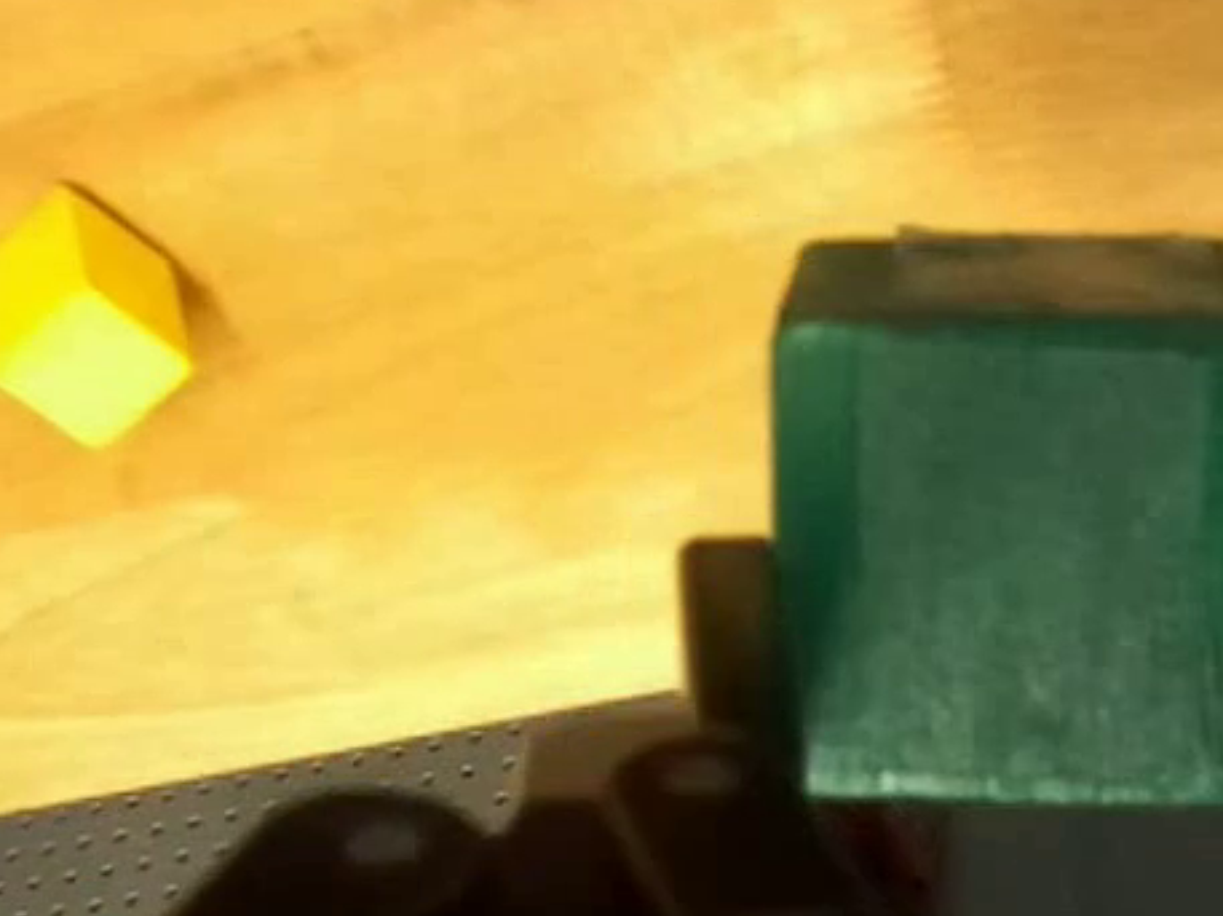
When passing the small yellow block @ (84, 322) over to the green block @ (1026, 520), does the object travel rightward in the photo?
Answer:
yes
Which is nearer the right edge of the frame, the green block @ (1026, 520) or the small yellow block @ (84, 322)?
Answer:
the green block
